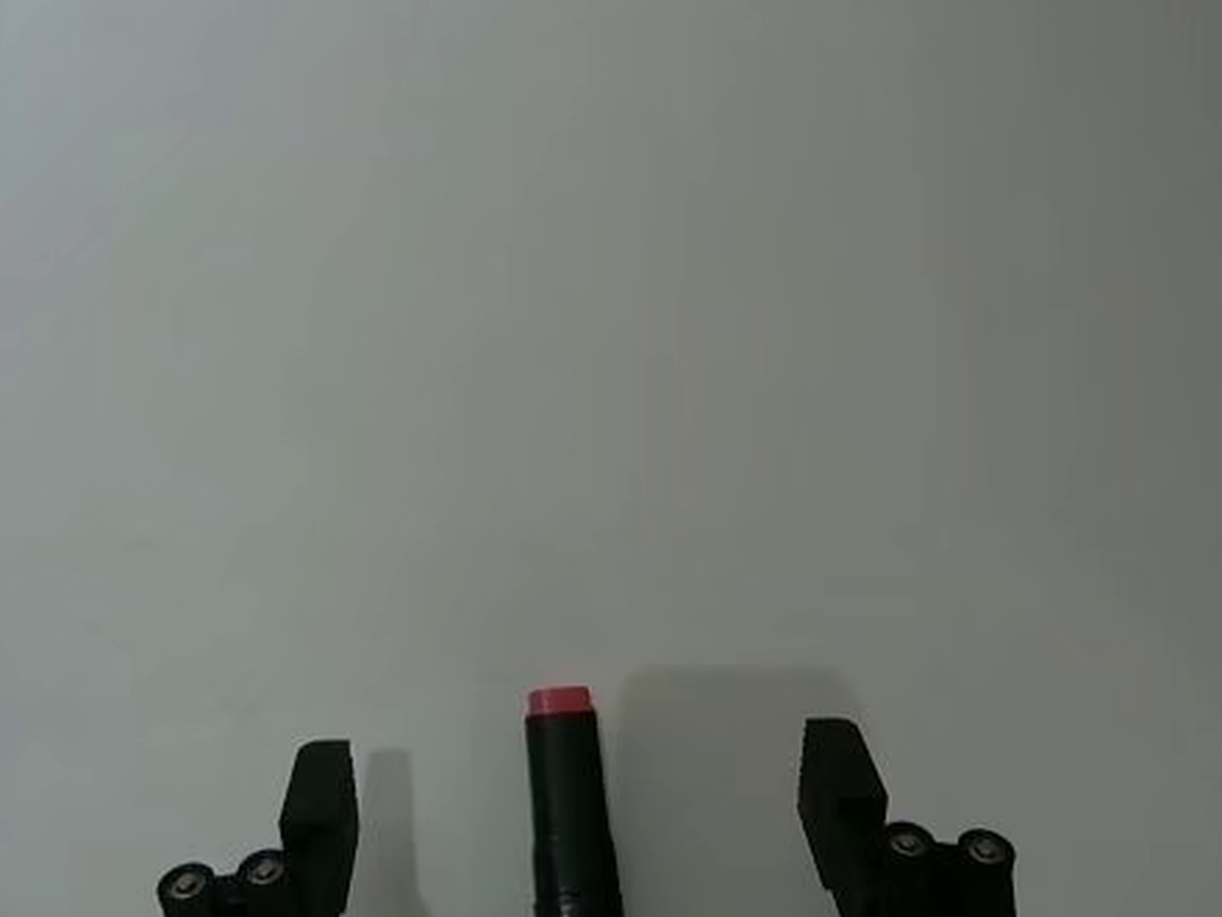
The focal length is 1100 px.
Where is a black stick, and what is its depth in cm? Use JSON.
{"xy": [565, 843], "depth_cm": 20.8}
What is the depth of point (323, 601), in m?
0.240
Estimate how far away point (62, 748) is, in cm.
22.5
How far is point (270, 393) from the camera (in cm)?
25.4
